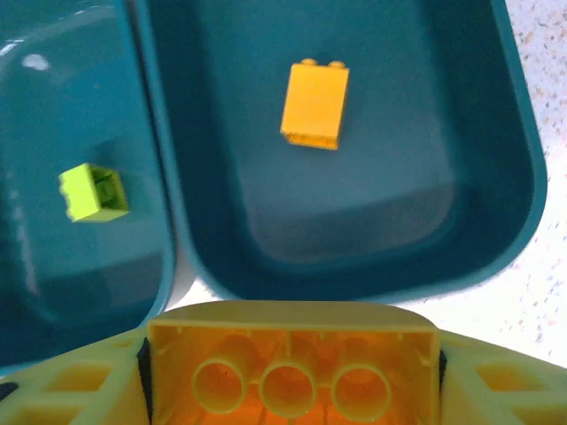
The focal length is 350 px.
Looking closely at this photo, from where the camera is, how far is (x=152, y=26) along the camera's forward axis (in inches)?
6.93

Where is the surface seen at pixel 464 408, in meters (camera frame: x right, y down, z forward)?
(0.033, 0.035, 0.063)

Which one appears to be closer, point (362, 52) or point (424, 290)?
point (424, 290)

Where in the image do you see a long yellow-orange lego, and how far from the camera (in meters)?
[293, 367], 0.071 meters

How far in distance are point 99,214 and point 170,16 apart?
12.7 cm

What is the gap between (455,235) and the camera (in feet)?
0.647

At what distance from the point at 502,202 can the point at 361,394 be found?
0.444 ft

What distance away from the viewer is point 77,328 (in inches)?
9.43

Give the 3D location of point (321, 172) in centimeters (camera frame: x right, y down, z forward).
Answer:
(2.3, -2.8, 21.9)

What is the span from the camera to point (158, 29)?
0.181 meters

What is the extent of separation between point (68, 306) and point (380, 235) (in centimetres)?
22.2

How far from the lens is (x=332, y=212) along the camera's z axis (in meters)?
0.217

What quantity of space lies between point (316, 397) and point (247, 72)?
0.691 feet

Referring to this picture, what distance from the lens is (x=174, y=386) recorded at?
2.88 inches

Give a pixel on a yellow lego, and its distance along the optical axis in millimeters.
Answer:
(314, 104), 189 millimeters

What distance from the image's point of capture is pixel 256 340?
7.2 cm

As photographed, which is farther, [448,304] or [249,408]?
[448,304]

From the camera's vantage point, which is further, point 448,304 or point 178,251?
point 448,304

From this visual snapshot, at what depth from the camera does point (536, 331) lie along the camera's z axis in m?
0.199
